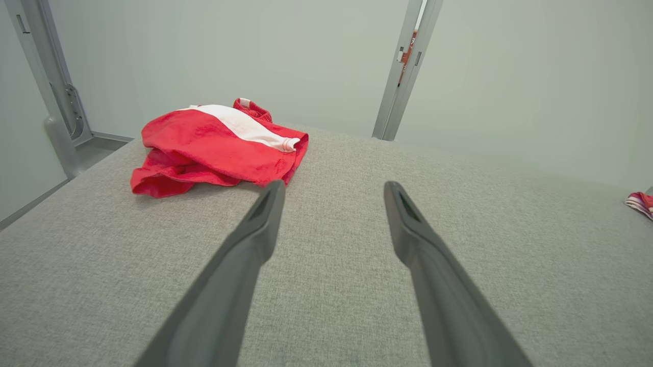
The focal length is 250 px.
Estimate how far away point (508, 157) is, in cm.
78.0
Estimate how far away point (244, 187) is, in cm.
27.7
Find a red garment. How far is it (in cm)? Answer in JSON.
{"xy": [218, 144], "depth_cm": 29.1}
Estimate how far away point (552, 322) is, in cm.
20.0
